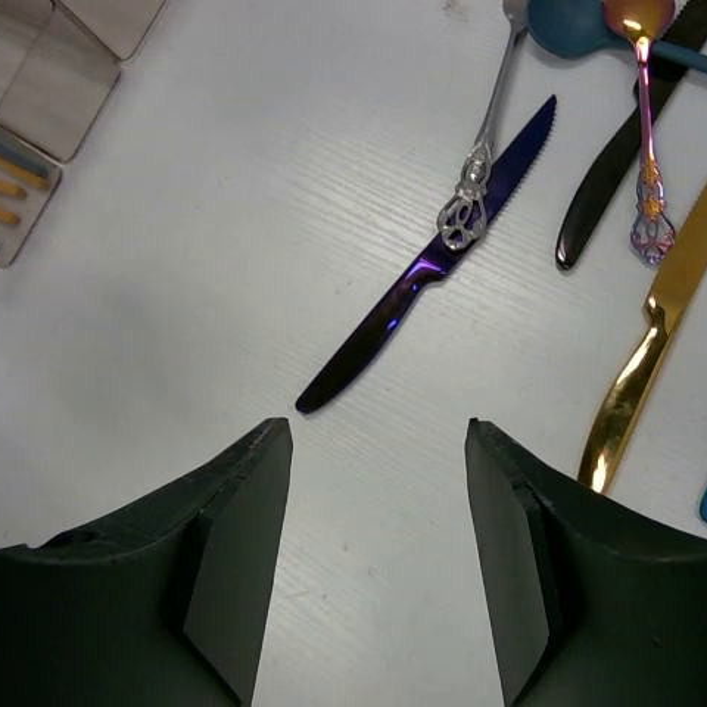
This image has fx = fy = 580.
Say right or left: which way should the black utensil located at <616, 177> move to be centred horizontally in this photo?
left
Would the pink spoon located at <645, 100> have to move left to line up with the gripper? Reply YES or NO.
YES
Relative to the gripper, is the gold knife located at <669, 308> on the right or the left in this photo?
right
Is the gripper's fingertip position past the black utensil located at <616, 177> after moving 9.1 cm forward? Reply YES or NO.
NO
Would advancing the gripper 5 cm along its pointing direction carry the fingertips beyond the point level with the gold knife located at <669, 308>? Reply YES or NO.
NO
